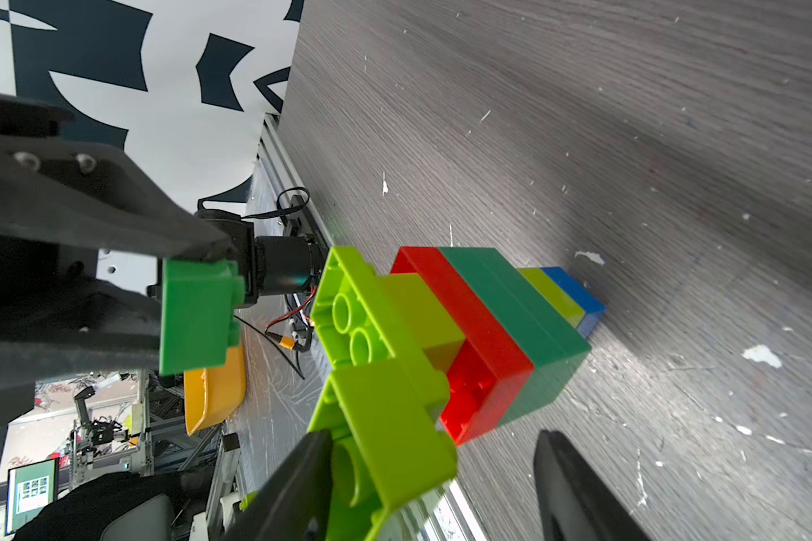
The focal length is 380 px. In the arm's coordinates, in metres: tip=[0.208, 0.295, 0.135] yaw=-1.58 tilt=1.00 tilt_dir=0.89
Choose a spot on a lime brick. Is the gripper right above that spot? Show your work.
Lime brick: pixel (388, 430)
Going straight down, the gripper lands at: (443, 448)
Error right in the picture ≈ 0.000 m
Error up in the picture ≈ 0.008 m
Picture right, in the arm's axes = (cos(yaw), sin(yaw)) = (cos(-1.58), sin(-1.58)) = (-0.009, -1.000)
Picture up, in the arm's axes = (-sin(yaw), cos(yaw)) = (1.000, -0.009)
Move = error right × picture right + error up × picture up = 0.000 × (-0.009, -1.000) + 0.008 × (1.000, -0.009) = (0.008, 0.000) m
Target = tip + move = (0.208, 0.295) + (0.008, 0.000) = (0.216, 0.295) m
Distance to move = √(0.008² + 0.000²) = 0.008 m
Lined up (within 0.02 m)? 0.008 < 0.02, so yes
